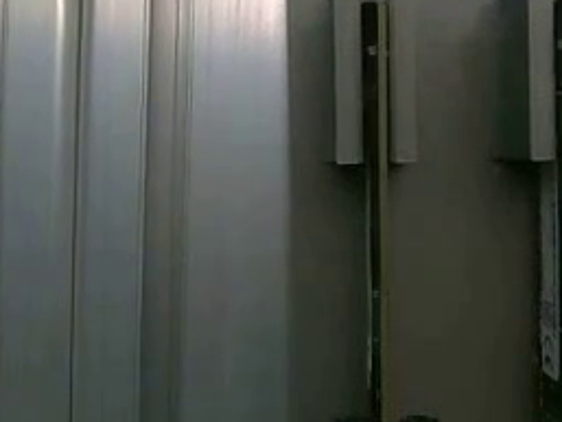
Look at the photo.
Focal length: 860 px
### How far are the spot at pixel <514, 31> and the ram at pixel <375, 208> from each other?
Options: 1.0 inches | 1.8 inches | 3.1 inches | 0.6 inches
1.8 inches

### Depth estimate for the ram at pixel <375, 208>, please.
Options: 6.8 inches | 13.4 inches
6.8 inches

### Report the depth value at the spot at pixel <460, 278>.
Options: 13.1 inches | 7.1 inches | 3.9 inches
7.1 inches

